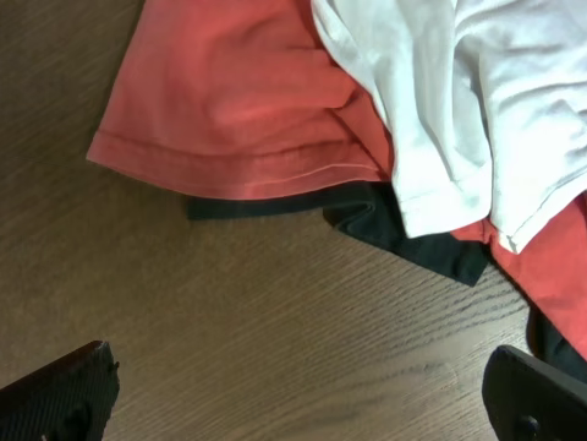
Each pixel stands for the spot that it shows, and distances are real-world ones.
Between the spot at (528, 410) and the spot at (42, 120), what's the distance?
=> Roughly 23.6 centimetres.
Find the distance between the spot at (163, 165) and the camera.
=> The depth is 20.2 centimetres.
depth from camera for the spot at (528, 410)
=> It's roughly 7.7 centimetres from the lens.
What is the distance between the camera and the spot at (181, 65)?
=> Looks like 19.5 centimetres.
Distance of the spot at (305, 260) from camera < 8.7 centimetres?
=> no
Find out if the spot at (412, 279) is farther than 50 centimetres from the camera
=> no
